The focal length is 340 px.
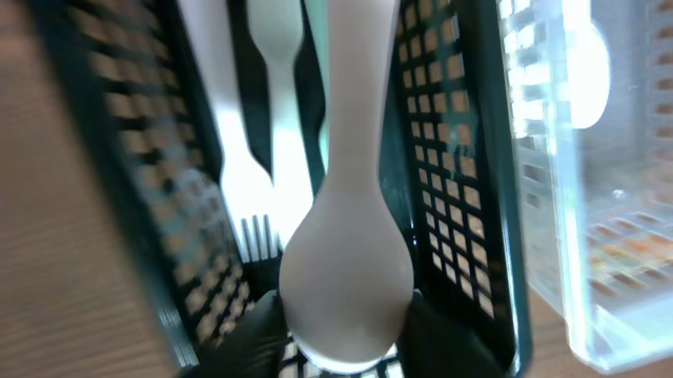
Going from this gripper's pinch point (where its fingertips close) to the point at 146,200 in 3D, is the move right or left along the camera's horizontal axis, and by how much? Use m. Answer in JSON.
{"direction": "left", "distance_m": 0.062}

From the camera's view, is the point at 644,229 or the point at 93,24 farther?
the point at 644,229

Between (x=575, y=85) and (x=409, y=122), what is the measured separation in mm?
105

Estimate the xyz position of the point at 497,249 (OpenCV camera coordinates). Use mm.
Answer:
(58, 22, 125)

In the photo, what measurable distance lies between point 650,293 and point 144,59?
0.24 meters

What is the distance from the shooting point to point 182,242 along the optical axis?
0.13m

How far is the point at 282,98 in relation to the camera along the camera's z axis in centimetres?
17.7

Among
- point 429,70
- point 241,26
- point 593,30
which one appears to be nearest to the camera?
point 429,70

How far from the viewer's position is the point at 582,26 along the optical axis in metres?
0.19

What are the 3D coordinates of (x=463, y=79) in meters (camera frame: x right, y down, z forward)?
(0.043, -0.039, 0.119)

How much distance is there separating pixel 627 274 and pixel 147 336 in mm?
266

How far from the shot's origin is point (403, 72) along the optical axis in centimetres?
16.7

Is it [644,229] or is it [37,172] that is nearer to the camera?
[37,172]

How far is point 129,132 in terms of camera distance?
110 mm

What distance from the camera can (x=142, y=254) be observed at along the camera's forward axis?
108 millimetres

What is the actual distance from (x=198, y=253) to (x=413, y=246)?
12.1 centimetres

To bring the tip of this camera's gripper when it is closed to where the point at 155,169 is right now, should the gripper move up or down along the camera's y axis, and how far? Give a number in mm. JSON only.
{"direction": "up", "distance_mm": 41}

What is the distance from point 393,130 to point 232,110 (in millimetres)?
86

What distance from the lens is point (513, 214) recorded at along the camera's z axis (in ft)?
0.39

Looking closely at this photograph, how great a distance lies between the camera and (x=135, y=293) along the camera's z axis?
0.20 metres

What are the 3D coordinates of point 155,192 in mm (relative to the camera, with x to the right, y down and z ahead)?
(-64, 1, 119)

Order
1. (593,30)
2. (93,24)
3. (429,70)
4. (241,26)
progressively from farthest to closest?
(593,30) → (241,26) → (429,70) → (93,24)

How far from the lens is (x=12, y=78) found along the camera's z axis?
16.5 cm

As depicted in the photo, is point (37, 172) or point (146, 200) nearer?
point (146, 200)

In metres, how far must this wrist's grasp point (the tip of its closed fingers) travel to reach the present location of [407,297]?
0.02

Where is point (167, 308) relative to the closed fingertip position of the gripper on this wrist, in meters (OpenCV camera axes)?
(-0.056, 0.006, 0.018)

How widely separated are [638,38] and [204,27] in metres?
0.24
